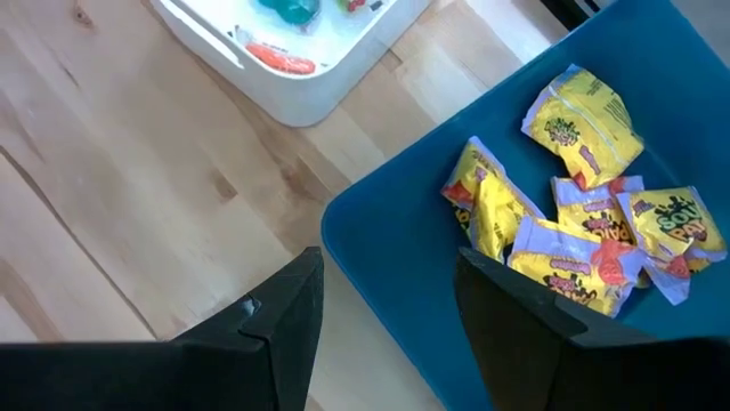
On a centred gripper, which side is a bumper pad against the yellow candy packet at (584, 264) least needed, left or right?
Left

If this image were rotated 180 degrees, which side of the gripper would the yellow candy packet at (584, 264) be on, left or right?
Left

